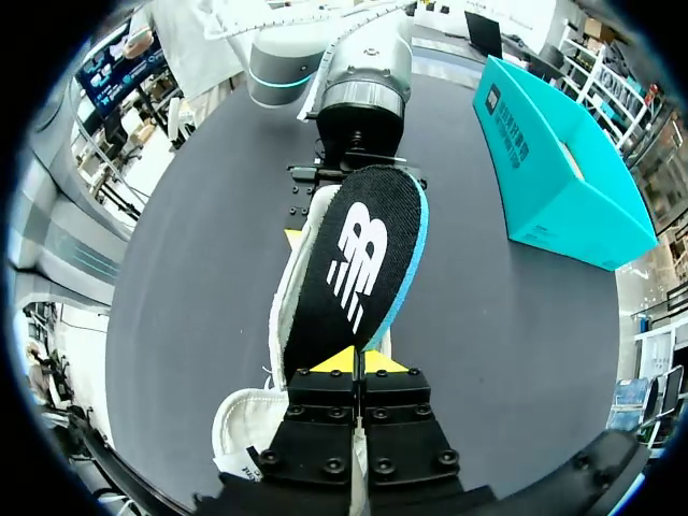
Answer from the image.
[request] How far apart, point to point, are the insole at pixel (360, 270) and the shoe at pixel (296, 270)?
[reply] 6.9 centimetres
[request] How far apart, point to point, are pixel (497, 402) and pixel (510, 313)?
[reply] 10.7 centimetres
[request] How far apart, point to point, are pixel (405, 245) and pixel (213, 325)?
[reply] 25.1 centimetres
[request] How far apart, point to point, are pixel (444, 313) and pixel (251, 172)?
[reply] 33.4 centimetres
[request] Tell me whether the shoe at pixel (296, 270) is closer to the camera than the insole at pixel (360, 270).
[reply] No
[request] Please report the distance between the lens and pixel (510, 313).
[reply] 22.2 centimetres
